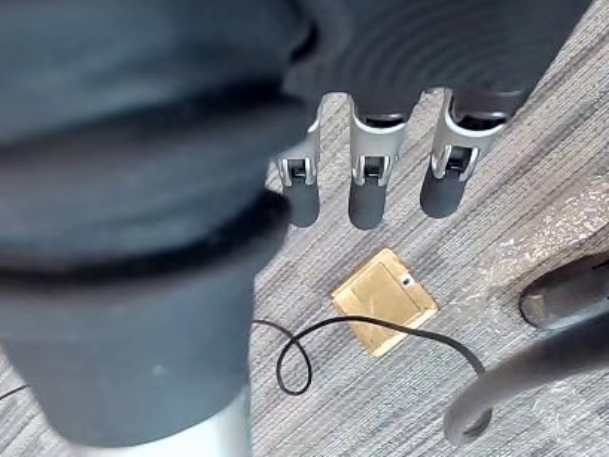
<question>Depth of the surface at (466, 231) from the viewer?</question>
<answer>Close to 22.6 in.</answer>
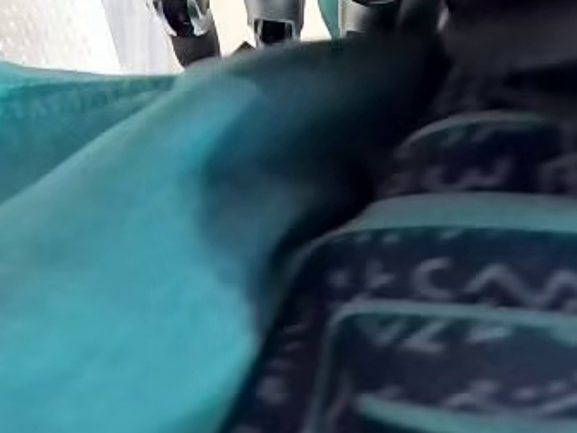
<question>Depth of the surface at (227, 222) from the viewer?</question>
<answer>Close to 3.9 in.</answer>
